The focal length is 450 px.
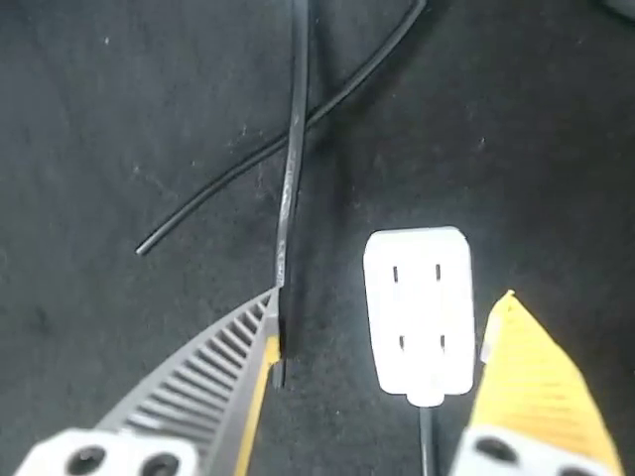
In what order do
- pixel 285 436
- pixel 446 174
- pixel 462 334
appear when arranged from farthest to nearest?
1. pixel 285 436
2. pixel 446 174
3. pixel 462 334

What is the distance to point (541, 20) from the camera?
0.13 m

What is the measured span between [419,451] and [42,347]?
14.8cm

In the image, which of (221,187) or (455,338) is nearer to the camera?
(455,338)

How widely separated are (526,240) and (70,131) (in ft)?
0.52

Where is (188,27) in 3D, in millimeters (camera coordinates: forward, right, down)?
(147, -38, -67)

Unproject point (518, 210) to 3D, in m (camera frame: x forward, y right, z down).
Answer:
(0.139, 0.065, -0.007)

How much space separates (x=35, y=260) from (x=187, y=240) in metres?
0.06

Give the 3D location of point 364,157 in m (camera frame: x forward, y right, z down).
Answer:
(0.144, 0.018, -0.024)

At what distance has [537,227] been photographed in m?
0.14

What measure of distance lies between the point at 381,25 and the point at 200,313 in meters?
0.11

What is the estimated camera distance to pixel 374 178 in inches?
5.70

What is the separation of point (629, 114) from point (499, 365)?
0.09 m

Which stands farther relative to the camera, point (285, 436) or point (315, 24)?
point (285, 436)

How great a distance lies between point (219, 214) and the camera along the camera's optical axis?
156 mm

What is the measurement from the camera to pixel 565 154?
0.442 ft

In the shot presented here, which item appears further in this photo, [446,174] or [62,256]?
[62,256]

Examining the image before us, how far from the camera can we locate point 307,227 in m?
0.15

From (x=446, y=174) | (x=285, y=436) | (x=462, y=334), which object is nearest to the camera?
(x=462, y=334)

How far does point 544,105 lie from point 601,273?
0.177ft

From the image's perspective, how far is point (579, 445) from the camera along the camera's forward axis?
0.08m

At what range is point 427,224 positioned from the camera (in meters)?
0.14

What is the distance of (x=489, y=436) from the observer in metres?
0.07
